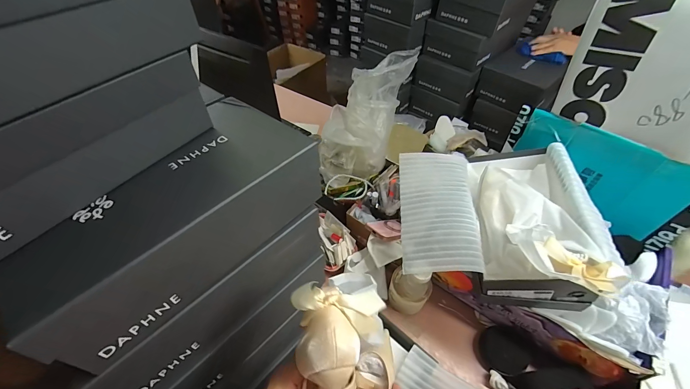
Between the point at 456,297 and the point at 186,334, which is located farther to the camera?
the point at 456,297

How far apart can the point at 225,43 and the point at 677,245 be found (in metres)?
1.15

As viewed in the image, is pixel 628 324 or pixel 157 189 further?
pixel 628 324

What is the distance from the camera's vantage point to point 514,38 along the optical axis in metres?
0.93

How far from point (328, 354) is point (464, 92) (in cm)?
85.9

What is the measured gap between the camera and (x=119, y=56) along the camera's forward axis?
269mm

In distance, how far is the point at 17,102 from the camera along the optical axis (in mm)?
221

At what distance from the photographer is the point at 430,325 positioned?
0.68 m

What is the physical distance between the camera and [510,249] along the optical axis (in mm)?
532

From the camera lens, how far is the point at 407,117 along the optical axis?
99.0 cm

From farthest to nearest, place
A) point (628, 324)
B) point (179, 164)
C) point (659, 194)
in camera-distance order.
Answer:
1. point (659, 194)
2. point (628, 324)
3. point (179, 164)

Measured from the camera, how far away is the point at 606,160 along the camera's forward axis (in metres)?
0.58

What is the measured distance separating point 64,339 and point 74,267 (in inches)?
2.78

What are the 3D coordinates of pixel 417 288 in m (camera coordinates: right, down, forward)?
(0.154, 0.199, 0.633)

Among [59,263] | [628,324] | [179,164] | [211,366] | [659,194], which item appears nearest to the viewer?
[59,263]

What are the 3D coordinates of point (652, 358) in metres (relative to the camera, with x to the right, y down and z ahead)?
(0.496, 0.263, 0.480)

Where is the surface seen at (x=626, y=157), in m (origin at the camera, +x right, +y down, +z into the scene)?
(0.531, -0.069, 0.559)

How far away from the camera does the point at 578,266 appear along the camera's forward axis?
45.1 centimetres

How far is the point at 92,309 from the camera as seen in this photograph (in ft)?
0.80

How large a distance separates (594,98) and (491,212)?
28.0 centimetres

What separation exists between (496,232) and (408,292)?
21.6 centimetres

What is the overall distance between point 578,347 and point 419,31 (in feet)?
2.85

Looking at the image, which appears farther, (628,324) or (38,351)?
(628,324)
